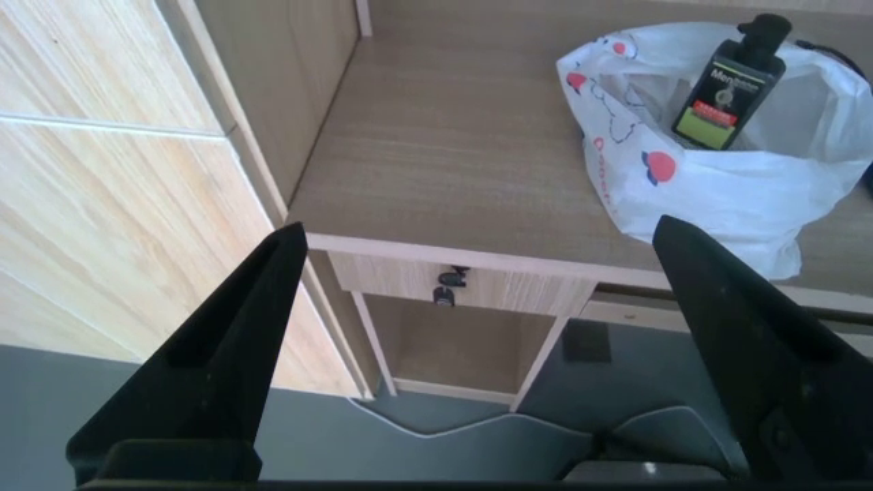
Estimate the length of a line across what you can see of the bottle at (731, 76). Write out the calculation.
Real size ≈ 6.1 cm
Edges: (710, 60), (763, 100)
Size in the image = √((763 - 710)² + (100 - 60)²) = 66 px
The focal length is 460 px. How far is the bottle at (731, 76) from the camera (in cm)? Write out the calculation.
Depth = focal length · real size / size in the image = 460 · 6.1 / 66 = 42.5 cm
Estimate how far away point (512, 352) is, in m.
0.95
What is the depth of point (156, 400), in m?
0.08
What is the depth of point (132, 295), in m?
0.63
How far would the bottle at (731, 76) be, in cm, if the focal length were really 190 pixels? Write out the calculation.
Depth = focal length · real size / size in the image = 190 · 6.1 / 66 = 17.6 cm
